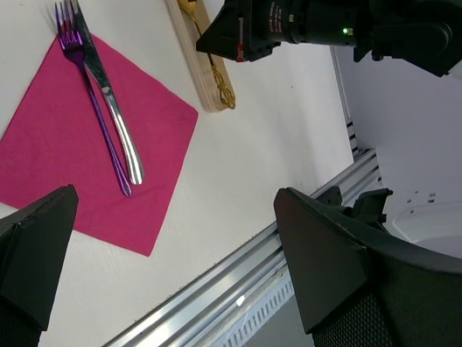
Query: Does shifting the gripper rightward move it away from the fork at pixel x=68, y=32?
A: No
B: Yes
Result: B: Yes
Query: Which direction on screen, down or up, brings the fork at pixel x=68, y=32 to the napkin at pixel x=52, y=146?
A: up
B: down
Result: B: down
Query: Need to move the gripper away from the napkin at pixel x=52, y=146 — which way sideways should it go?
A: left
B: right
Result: B: right
